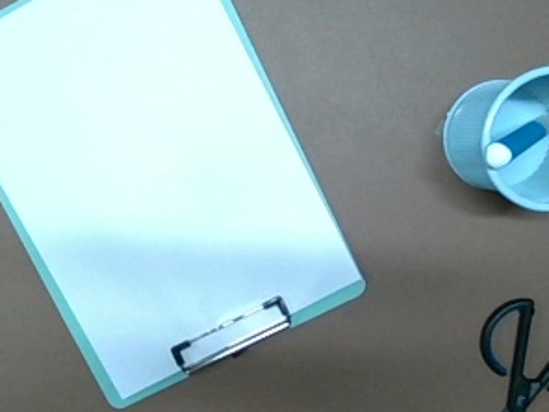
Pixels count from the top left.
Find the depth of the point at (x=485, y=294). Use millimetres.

About 560 mm from the camera.

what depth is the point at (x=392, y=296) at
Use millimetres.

That's 557 mm.

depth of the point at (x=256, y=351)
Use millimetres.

Approximately 557 mm.

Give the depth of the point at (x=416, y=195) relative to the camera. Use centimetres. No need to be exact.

Roughly 55 cm from the viewpoint.

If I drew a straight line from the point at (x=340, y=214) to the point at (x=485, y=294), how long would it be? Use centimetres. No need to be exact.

Somewhere around 13 cm.

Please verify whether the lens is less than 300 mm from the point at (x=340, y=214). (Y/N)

N

